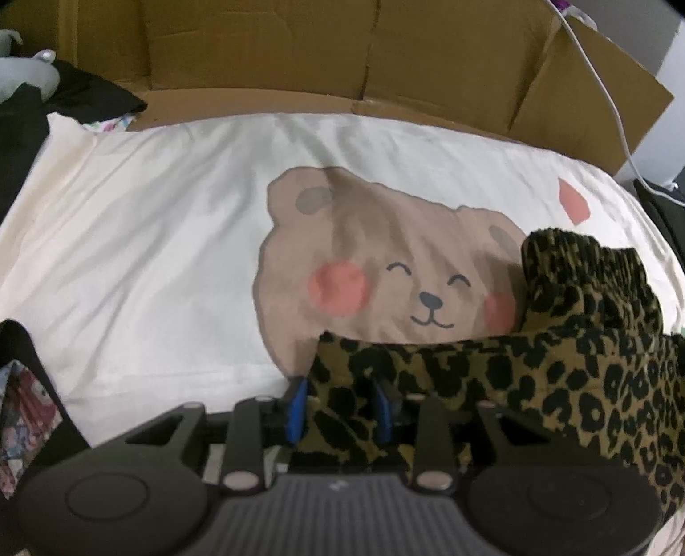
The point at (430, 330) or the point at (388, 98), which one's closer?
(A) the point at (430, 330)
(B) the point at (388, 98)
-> (A) the point at (430, 330)
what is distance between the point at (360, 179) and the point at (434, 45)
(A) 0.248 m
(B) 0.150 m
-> (A) 0.248 m
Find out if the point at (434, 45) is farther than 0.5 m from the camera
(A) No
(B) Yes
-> (A) No
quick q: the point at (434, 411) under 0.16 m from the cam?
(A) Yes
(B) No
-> (A) Yes
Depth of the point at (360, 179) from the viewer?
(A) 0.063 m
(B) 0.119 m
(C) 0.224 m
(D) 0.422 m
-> (C) 0.224 m
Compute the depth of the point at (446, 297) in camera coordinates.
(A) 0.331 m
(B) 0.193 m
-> (B) 0.193 m
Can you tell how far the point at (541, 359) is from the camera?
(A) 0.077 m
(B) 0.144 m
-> (B) 0.144 m
